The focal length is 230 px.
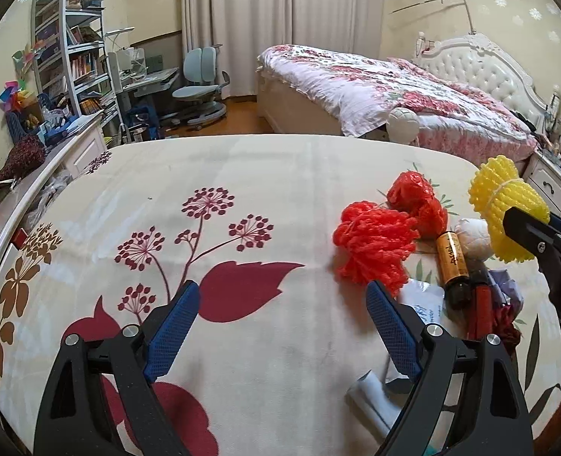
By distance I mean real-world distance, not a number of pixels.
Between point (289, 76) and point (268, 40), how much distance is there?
1717mm

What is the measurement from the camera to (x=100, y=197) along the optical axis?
0.26 metres

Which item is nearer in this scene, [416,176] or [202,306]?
[202,306]

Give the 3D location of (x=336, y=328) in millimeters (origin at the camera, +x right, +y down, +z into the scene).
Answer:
(38, 69, 147)

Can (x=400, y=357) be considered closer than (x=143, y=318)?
Yes

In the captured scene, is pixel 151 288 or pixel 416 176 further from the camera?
pixel 416 176

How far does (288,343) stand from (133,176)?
0.30 metres

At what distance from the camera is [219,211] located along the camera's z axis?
231 mm

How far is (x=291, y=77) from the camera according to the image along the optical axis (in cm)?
100.4

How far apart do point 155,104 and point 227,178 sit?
265.9 cm

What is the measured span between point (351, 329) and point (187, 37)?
2.85 metres

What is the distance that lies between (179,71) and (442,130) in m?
2.62

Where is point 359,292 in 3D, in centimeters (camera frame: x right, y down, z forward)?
(6.0, 5.0, 16.6)

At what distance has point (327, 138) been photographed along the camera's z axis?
0.35m

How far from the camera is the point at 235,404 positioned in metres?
0.11

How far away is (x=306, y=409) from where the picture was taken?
4.29 inches

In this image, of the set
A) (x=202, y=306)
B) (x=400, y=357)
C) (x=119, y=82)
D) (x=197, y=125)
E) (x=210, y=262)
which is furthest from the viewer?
(x=197, y=125)

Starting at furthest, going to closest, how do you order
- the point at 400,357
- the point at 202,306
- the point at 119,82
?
the point at 119,82 → the point at 202,306 → the point at 400,357

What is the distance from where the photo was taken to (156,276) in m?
0.18

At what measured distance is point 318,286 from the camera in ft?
0.56

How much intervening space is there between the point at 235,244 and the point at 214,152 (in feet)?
0.60

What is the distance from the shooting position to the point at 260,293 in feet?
0.55

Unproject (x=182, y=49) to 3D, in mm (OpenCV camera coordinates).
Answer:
(-1123, -1999, 1874)
